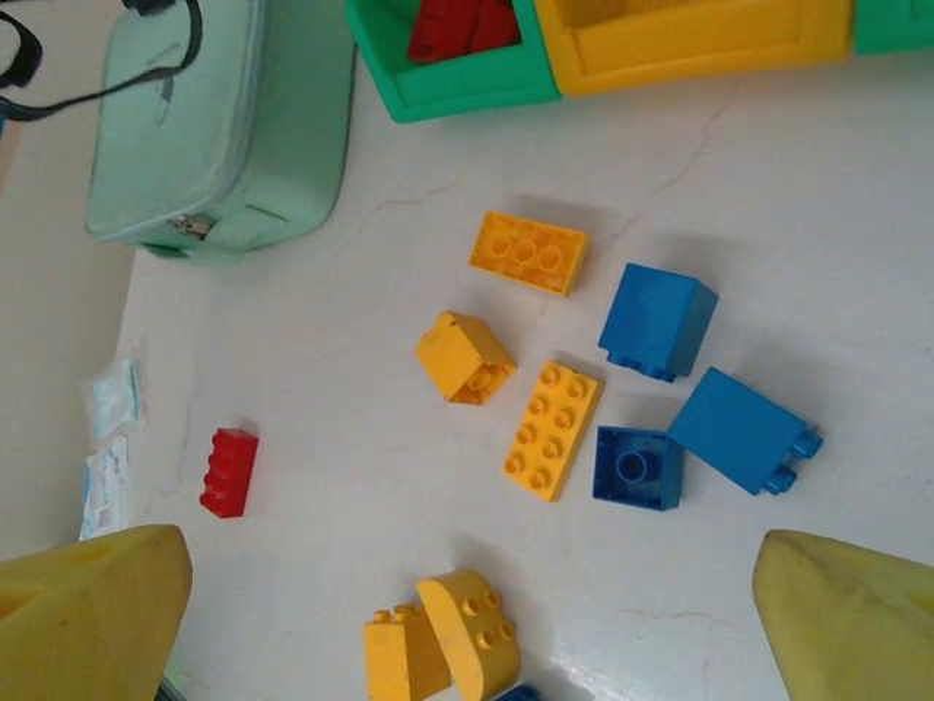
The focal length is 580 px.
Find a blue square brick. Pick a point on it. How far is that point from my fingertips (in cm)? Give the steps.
Where the fingertips would meet: at (472, 555), depth ≈ 9.4 cm
Blue square brick: at (639, 466), depth ≈ 24.8 cm
Ahead = object depth - fingertip depth = 24.8 - 9.4 = 15.4 cm
Right of the fingertips ≈ 7.5 cm
Down from the fingertips ≈ 1.7 cm
Straight-line distance = √(ahead² + right² + down²) = √(15.4² + 7.5² + 1.7²) = 17.2 cm
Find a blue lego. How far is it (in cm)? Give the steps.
Location: (727, 424)
Opposite edges: (721, 471), (769, 400)
Apparent span = √((769 - 721)² + (471 - 400)²) = 86 px
Actual span ≈ 3.1 cm
Distance from the camera = focal length · actual span / apparent span = 580 · 3.1 / 86 = 20.9 cm
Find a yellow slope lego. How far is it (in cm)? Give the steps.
Location: (475, 634)
Opposite edges: (441, 645), (506, 618)
Apparent span = √((506 - 441)² + (645 - 618)²) = 70 px
Actual span ≈ 3.5 cm
Distance from the camera = focal length · actual span / apparent span = 580 · 3.5 / 70 = 29.0 cm
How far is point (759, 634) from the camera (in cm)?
22.2
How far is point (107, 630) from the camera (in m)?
0.07
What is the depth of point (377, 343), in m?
0.38
